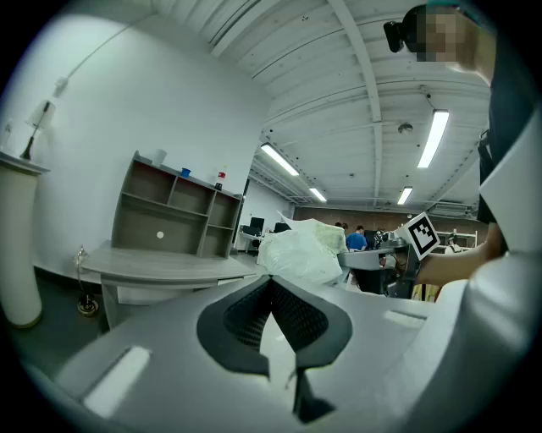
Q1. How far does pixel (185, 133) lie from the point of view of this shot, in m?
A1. 0.82 m.

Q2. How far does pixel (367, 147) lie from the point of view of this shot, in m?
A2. 1.99 m.

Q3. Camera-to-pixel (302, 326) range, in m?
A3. 0.05 m.

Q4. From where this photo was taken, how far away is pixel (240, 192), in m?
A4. 1.29 m.

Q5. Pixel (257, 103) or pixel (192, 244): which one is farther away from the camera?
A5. Pixel (257, 103).

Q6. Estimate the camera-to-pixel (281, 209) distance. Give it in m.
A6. 4.99 m.

